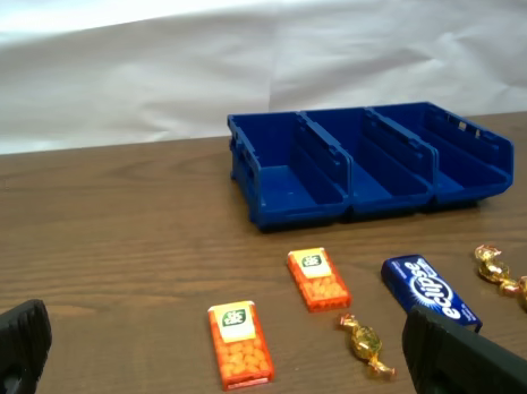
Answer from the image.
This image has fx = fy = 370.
**Question:** need to line up on the orange box at (x=240, y=344), how much each way
Answer in mm. No need to be exact. Digits only. Count right and up as positive.
**Answer:** 8, -149

**Question:** need to line up on the gold candy at (x=366, y=344), how much each way
Answer in mm. No need to be exact. Digits only. Count right and up as positive.
**Answer:** 101, -147

**Question:** Guess how far the orange box at (x=240, y=344) is from the lens. Answer in mm. No need to be exact. Digits only.
**Answer:** 272

**Question:** How far forward, along the gripper's axis, is the gold candy at (x=366, y=344) from the tips of the jaws in mm? No need to be exact. Digits only.
**Answer:** 126

